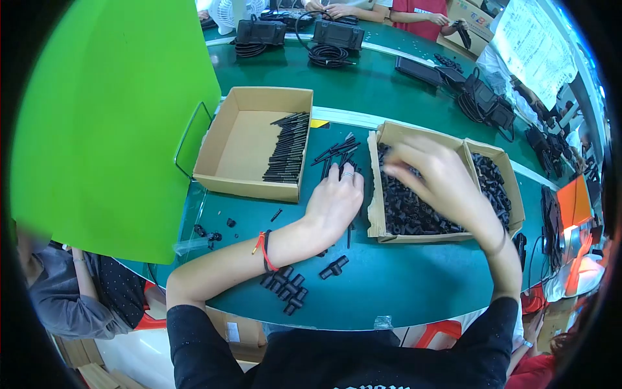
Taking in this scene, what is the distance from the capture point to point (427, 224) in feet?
1.010

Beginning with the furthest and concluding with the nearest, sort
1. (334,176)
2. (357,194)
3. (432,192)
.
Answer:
(334,176), (357,194), (432,192)

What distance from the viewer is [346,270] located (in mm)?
301

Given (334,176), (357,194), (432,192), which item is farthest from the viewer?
(334,176)

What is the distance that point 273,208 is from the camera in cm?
33.2

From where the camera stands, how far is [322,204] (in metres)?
0.261

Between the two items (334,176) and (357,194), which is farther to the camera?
(334,176)

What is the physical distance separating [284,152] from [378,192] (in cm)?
18.7

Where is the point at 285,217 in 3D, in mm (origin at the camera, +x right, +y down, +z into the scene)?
(-50, 46, 328)

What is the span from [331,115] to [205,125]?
0.909 feet

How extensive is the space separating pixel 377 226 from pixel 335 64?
47.5 centimetres

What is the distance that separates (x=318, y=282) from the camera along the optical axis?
0.951ft

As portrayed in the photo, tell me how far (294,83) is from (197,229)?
1.832 ft

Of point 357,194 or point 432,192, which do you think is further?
point 357,194

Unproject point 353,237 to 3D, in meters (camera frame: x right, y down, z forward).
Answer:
(0.064, 0.079, 0.320)

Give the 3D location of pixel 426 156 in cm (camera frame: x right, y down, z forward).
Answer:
(11.9, -3.6, 18.5)

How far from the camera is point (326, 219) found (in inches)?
9.91

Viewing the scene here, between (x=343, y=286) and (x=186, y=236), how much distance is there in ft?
0.943

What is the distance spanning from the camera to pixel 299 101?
408 mm

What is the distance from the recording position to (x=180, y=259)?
0.283m

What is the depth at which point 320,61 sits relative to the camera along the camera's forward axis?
0.496m

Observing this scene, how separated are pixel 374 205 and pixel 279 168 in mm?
178
